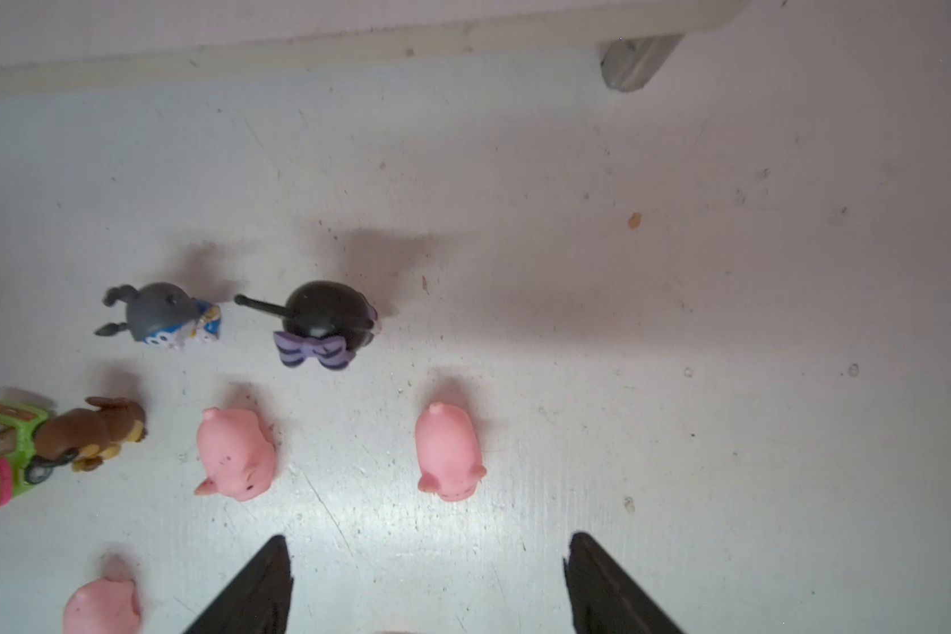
- What's the pig's width? Roughly is fine. Tell me briefly.
- Looks like 32 mm.
- How far away from the viewer does the pig sit? Roughly is fine. Answer in a sentence.
- It's roughly 183 mm from the lens.
